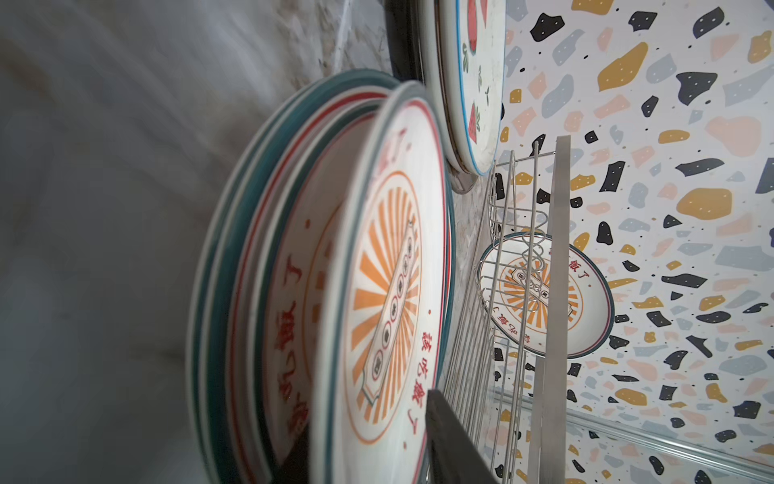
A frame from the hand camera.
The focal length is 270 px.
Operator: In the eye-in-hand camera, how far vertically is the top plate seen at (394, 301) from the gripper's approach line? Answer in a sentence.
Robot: Nudge it 0.6 centimetres up.
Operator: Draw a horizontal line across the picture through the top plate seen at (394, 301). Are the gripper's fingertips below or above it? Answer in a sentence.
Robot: In the picture, the gripper's fingertips are below the top plate seen at (394, 301).
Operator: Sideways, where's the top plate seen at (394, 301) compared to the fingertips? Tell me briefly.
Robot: 0.7 centimetres to the right, approximately.
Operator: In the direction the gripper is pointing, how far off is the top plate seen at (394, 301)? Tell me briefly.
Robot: 5.2 centimetres in the pointing direction.
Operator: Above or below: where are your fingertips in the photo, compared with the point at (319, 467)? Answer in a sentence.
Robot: In the photo, the fingertips are above the point at (319, 467).
